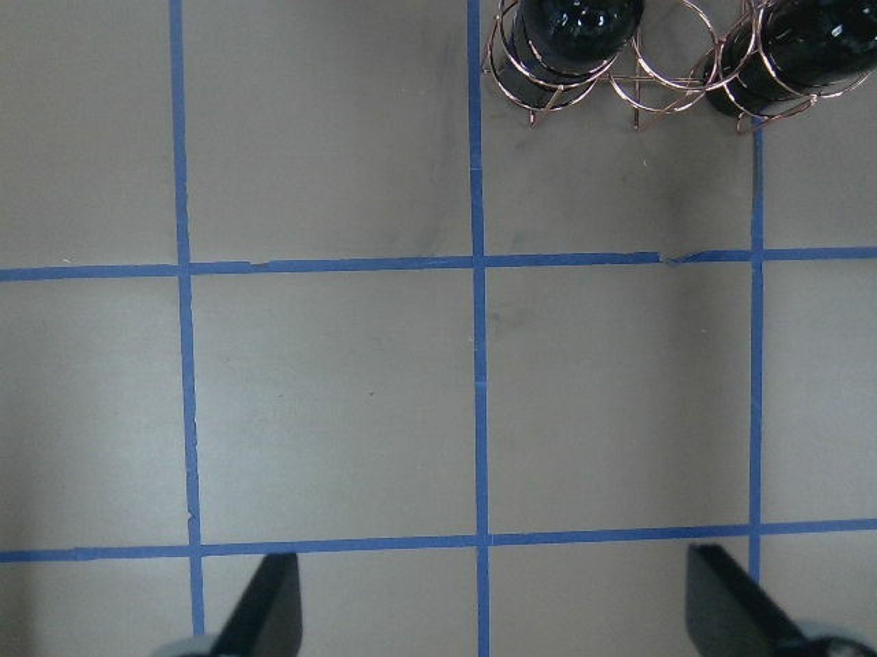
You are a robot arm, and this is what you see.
(1) Is the bottle at column 817, row 41 on the gripper's right or left side?
Solution: right
(2) What's the along-axis gap between the gripper tips and the bottle at column 817, row 41?
Solution: 23.5 cm
(3) wrist view, how much up or down to line the jaws with the bottle at column 817, row 41?
Solution: up by 20.9 cm
